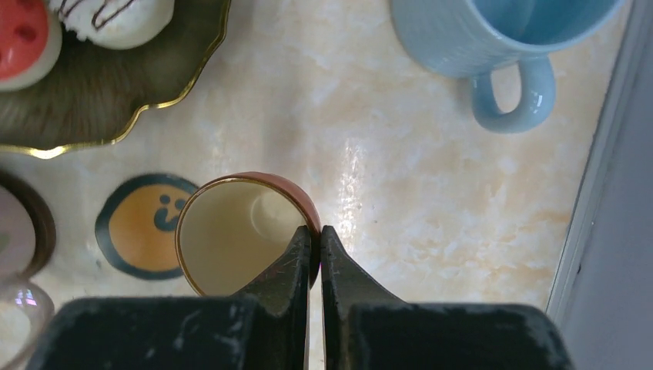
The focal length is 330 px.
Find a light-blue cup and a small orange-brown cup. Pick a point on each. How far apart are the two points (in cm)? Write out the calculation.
Light-blue cup: at (466, 38), depth ~ 16.9 cm
Small orange-brown cup: at (246, 211), depth ~ 16.8 cm
Gap in the image plane ~ 14.3 cm
Depth gap = 16.9 - 16.8 = 0.1 cm
Distance = sqrt(gap in the image plane**2 + depth gap**2) = sqrt(14.3**2 + 0.1**2) = 14.3 cm
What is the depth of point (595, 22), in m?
0.16
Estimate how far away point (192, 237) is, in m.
0.15
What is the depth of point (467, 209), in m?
0.27
